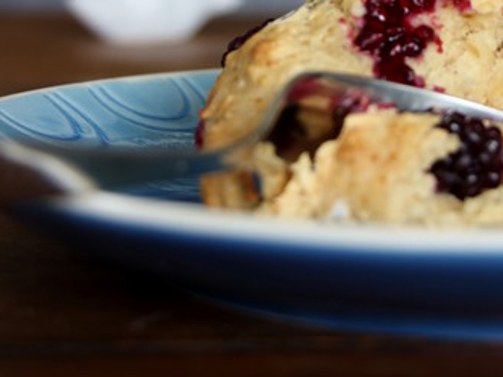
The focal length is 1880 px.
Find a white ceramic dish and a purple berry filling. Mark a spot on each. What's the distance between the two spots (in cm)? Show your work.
White ceramic dish: at (152, 6), depth ~ 74.7 cm
Purple berry filling: at (402, 28), depth ~ 37.4 cm
Difference in the image plane ~ 9.5 cm
Depth difference = 74.7 - 37.4 = 37.3 cm
Total distance = sqrt(difference in the image plane**2 + depth difference**2) = sqrt(9.5**2 + 37.3**2) = 38.5 cm
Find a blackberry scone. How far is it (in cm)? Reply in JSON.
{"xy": [459, 52], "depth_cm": 37.9}
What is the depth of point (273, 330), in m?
0.304
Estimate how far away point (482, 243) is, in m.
0.274
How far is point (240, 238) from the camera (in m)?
0.278
